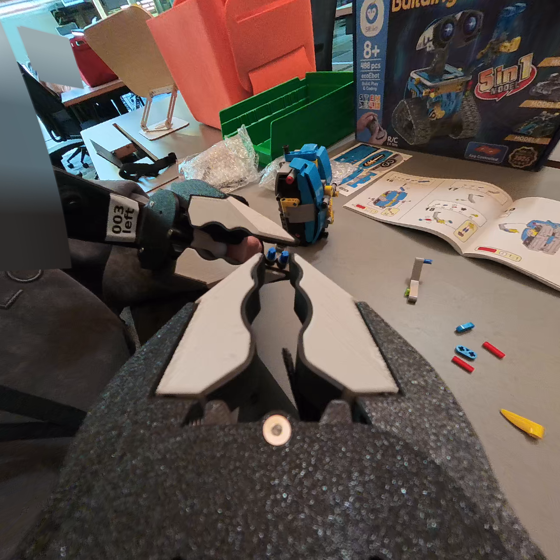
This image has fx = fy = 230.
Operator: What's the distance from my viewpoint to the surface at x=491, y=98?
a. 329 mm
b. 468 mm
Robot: a
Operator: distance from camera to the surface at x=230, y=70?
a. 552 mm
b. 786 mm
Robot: a
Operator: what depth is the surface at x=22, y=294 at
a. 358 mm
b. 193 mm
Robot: b
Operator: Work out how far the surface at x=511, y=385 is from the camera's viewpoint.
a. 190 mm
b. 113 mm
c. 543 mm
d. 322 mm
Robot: a
